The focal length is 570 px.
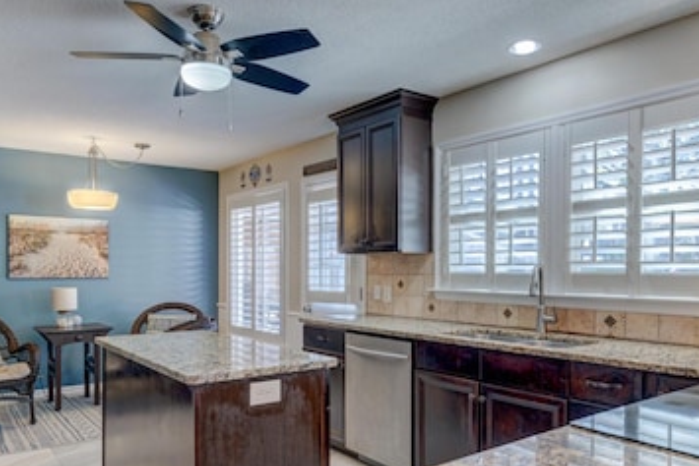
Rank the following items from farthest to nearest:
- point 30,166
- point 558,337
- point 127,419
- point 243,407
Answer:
point 30,166 > point 558,337 > point 127,419 > point 243,407

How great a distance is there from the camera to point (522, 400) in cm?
260

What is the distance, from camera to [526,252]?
3.32 meters

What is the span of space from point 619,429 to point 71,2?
2.63m

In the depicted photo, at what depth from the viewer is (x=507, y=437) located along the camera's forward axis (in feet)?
8.74

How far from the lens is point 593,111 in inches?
119

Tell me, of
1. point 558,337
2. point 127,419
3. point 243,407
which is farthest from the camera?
point 558,337

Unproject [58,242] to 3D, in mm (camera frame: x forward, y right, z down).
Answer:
(5606, -2863, 113)

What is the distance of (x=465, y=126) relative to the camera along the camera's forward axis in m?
3.74

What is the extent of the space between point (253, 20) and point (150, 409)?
1.79m

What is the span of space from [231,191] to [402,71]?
135 inches

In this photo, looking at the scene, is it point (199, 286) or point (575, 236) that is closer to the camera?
point (575, 236)

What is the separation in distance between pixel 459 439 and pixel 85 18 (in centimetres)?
271

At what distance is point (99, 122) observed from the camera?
4.52 meters

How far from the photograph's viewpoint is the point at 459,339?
292 centimetres

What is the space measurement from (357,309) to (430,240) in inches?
32.0

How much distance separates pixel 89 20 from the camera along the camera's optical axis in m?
2.71

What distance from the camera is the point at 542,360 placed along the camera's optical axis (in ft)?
8.36

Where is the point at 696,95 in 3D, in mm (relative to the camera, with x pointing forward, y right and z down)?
(2653, 1561, -611)

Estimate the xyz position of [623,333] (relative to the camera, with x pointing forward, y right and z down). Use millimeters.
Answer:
(2870, 1381, 515)

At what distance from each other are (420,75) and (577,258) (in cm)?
141

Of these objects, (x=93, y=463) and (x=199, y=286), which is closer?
(x=93, y=463)

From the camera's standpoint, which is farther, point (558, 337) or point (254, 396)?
point (558, 337)
